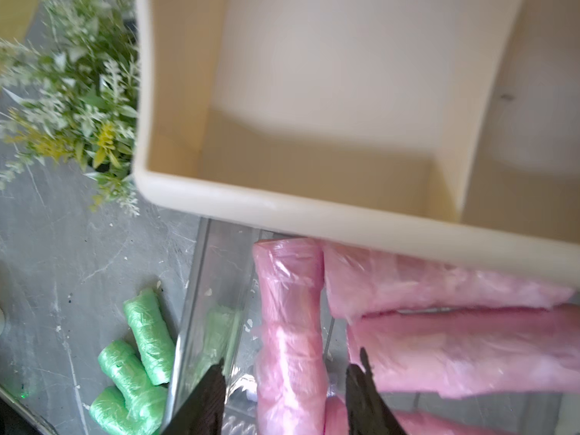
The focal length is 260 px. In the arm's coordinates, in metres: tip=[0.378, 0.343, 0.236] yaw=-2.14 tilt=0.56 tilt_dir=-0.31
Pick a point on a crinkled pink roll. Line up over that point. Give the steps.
Crinkled pink roll: pixel (458, 353)
Where the gripper would land: (288, 354)
Error right in the image ≈ 0.072 m
Error up in the image ≈ 0.004 m
Image right, in the arm's axes = (cos(yaw), sin(yaw)) = (cos(-2.14), sin(-2.14)) = (-0.539, -0.842)
Image up, in the arm's axes = (-sin(yaw), cos(yaw)) = (0.842, -0.539)
Move = error right × image right + error up × image up = 0.072 × (-0.539, -0.842) + 0.004 × (0.842, -0.539) = (-0.035, -0.063) m
Goal = tip + move = (0.378, 0.343) + (-0.035, -0.063) = (0.343, 0.280) m
Length of the move = √((-0.035)² + (-0.063)²) = 0.072 m
Lined up to begin with (within 0.02 m)? 0.072 ≥ 0.02, so no
